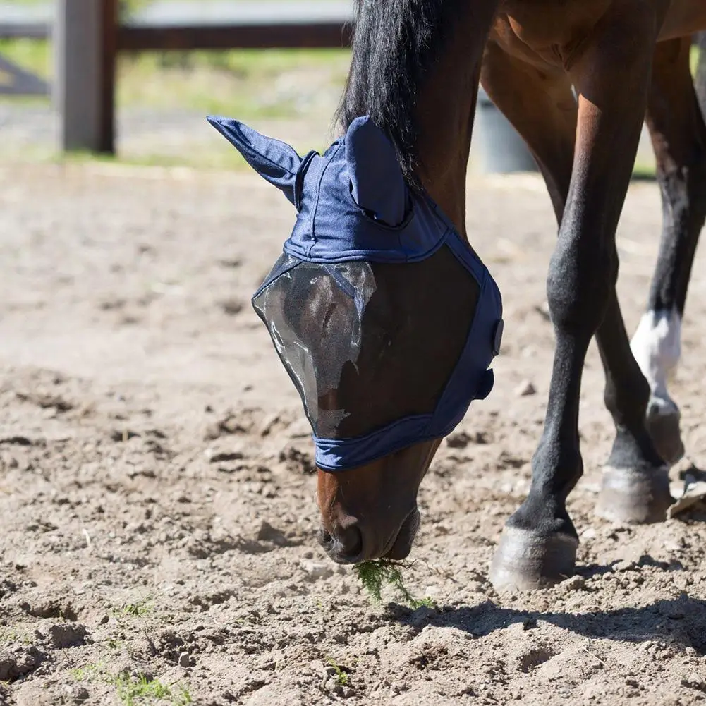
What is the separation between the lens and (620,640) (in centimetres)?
443

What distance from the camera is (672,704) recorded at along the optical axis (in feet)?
12.8

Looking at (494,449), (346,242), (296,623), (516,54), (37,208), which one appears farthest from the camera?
(37,208)

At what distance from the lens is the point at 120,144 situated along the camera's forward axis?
69.8ft

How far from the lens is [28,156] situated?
18.8 m

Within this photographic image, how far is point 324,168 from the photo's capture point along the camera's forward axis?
4.04 m

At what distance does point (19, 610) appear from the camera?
15.5ft

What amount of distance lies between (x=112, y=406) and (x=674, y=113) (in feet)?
7.30

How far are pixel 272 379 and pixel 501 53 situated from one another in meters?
2.73

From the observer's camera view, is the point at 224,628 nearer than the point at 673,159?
Yes

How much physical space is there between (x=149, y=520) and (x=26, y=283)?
18.4 ft

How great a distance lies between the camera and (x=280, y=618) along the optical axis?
15.5 feet

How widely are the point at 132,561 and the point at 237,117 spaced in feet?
62.1

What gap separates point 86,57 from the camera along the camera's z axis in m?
19.1

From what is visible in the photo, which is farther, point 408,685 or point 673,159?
point 673,159

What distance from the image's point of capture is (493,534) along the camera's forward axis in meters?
5.89

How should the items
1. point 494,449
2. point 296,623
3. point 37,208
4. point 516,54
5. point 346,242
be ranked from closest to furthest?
point 346,242 < point 296,623 < point 516,54 < point 494,449 < point 37,208

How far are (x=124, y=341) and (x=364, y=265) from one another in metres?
5.75

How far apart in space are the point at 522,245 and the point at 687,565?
25.8 feet

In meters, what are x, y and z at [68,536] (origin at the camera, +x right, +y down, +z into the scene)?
(-0.72, 0.46, 5.59)

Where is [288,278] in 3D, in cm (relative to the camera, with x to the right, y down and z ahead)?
(-12, -14, 404)

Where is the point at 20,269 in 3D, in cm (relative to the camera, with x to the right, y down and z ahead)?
(-176, -44, 1169)

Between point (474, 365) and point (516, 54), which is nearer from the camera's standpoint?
point (474, 365)
